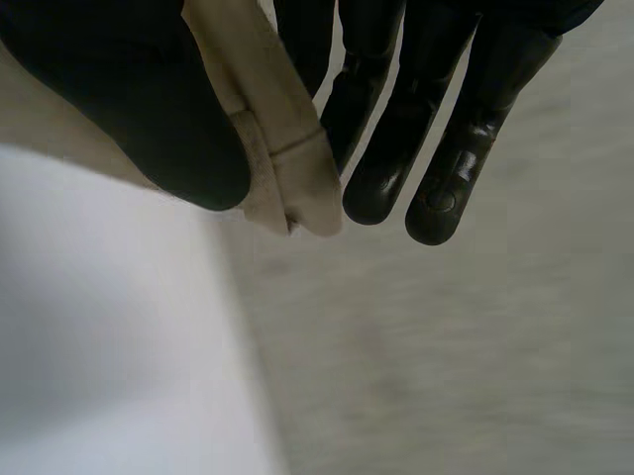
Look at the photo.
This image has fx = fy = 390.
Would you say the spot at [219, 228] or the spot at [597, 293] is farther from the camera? spot at [219, 228]
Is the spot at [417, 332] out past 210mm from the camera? Yes.
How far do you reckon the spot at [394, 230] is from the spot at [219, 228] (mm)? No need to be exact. 238
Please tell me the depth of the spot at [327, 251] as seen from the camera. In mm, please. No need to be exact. 499
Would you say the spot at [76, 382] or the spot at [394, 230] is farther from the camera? spot at [394, 230]
